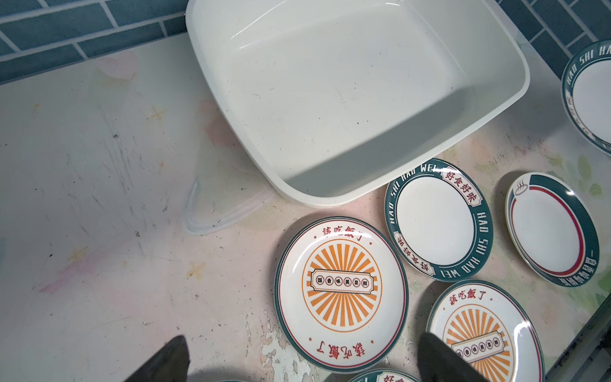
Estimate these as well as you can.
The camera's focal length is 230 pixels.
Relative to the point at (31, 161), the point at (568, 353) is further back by 5.4 cm.
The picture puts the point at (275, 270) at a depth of 30.5 cm.
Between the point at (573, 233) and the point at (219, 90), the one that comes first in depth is the point at (219, 90).
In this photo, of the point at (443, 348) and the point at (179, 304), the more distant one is the point at (179, 304).
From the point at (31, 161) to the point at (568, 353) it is 79.9 cm.
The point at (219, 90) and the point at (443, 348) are 28.2 cm apart.
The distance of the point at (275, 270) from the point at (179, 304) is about 11.9 cm.
